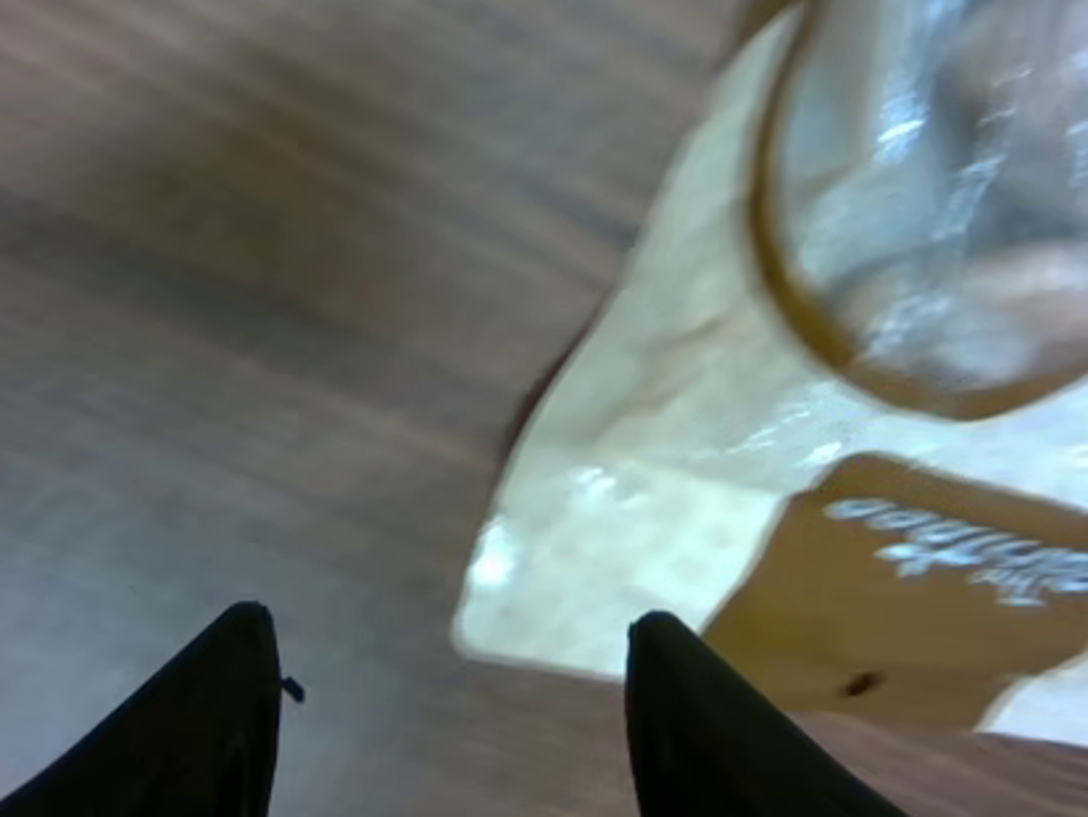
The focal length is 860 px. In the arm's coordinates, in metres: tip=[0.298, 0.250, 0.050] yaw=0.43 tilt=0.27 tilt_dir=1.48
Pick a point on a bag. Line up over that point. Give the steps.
Bag: pixel (915, 444)
Spot straight below the gripper: (415, 477)
Offset right in the picture ≈ 0.092 m
Offset up in the picture ≈ 0.004 m
Picture right, in the arm's axes = (cos(yaw), sin(yaw)) = (cos(0.43), sin(0.43)) = (0.909, 0.417)
Picture up, in the arm's axes = (-sin(yaw), cos(yaw)) = (-0.417, 0.909)
Move = offset right × picture right + offset up × picture up = 0.092 × (0.909, 0.417) + 0.004 × (-0.417, 0.909) = (0.082, 0.042) m
Target = tip + move = (0.298, 0.250) + (0.082, 0.042) = (0.380, 0.292) m
Length of the move = √(0.082² + 0.042²) = 0.092 m
Already lined up (within 0.02 m)? 0.092 ≥ 0.02, so no
